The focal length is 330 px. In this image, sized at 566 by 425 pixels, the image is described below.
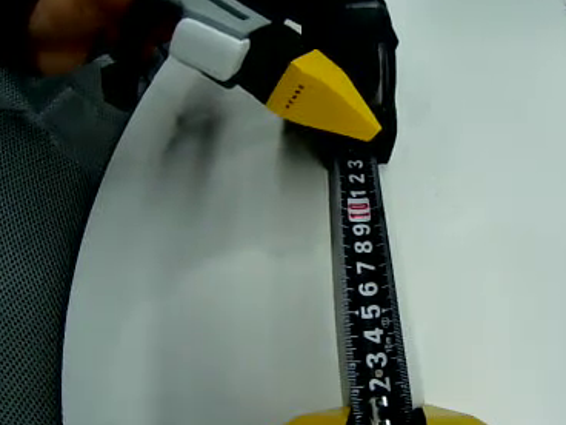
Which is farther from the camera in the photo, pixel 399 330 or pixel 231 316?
pixel 231 316

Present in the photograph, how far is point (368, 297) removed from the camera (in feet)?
0.403

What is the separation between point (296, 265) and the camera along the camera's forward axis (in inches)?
6.10

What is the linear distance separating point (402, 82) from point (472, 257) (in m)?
0.142

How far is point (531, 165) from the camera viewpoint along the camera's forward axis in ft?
0.494

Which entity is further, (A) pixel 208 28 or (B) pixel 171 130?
(B) pixel 171 130

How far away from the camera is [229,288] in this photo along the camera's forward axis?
0.518ft

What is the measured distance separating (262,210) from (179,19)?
0.355ft

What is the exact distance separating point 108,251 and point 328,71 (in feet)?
0.566

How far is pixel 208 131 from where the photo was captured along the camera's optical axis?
0.231 metres

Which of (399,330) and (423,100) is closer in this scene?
(399,330)

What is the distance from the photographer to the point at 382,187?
0.166 m

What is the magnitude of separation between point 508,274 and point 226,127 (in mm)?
200

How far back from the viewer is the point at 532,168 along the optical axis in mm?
150

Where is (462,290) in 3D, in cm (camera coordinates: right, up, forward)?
(7.9, -3.4, 12.6)

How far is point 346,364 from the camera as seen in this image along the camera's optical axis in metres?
0.111

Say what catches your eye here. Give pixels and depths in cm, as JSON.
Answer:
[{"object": "blade", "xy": [363, 293], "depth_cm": 12.4}]

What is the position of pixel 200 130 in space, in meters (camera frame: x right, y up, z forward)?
(-0.064, 0.061, 0.235)
